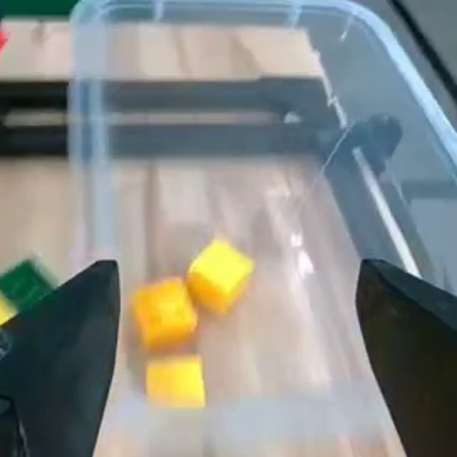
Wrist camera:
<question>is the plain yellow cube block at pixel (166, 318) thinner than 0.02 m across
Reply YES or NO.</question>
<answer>NO</answer>
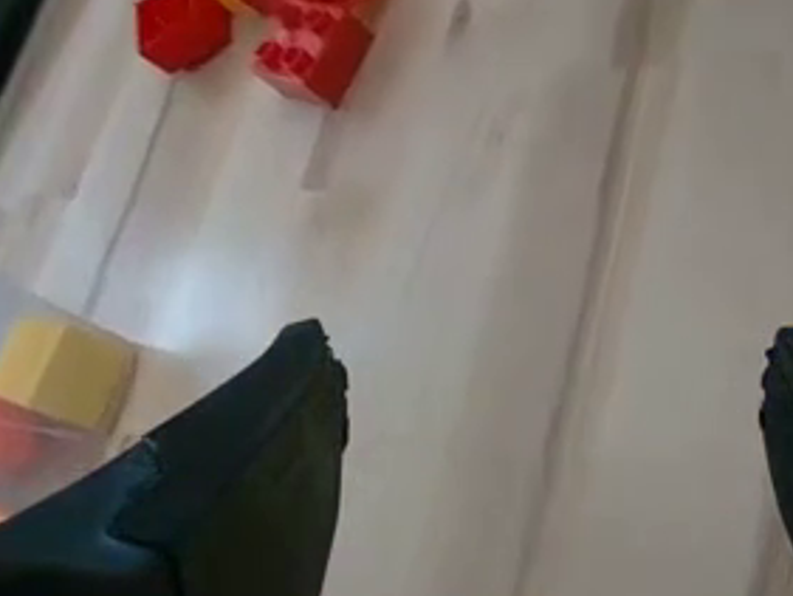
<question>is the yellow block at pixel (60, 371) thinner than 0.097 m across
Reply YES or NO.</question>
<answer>YES</answer>
